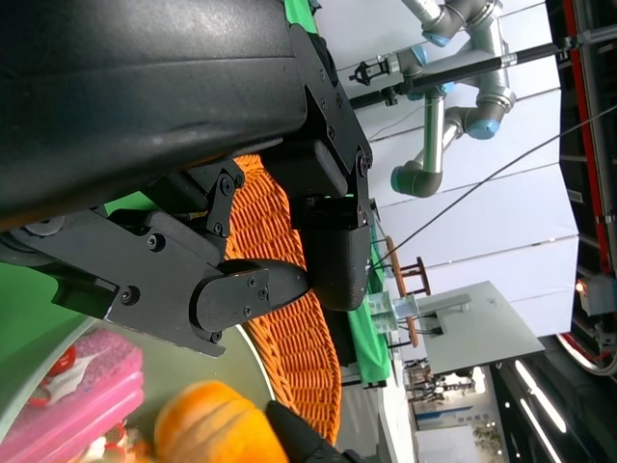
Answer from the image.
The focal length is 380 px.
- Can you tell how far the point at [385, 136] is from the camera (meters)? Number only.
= 1.84
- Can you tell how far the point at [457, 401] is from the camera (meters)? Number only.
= 4.80
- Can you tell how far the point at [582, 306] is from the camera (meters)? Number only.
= 3.86
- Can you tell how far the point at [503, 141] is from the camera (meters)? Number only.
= 1.83
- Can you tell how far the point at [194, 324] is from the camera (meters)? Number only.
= 0.10
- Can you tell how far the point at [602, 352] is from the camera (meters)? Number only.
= 3.93
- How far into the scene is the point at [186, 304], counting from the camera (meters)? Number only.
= 0.10
